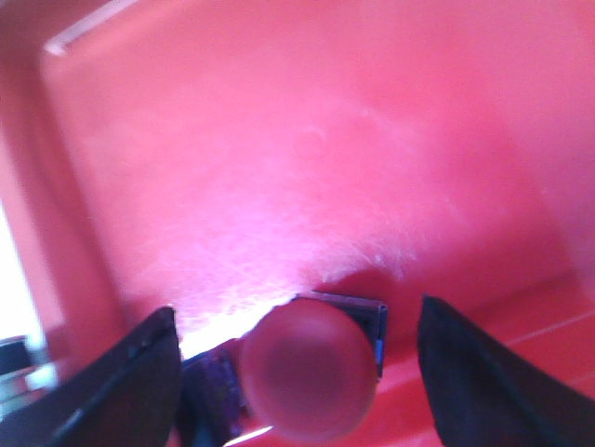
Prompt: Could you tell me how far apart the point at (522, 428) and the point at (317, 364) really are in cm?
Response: roughly 5.3 cm

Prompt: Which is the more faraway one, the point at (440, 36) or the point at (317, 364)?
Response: It would be the point at (440, 36).

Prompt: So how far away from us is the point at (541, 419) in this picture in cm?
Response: Roughly 6.5 cm.

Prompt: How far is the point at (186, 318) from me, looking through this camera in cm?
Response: Somewhere near 20.1 cm.

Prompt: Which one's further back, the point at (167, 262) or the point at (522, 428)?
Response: It would be the point at (167, 262).

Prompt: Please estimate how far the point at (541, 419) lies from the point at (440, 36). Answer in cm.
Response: About 15.9 cm apart.

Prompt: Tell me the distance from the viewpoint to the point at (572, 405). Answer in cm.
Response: Close to 6.9 cm.

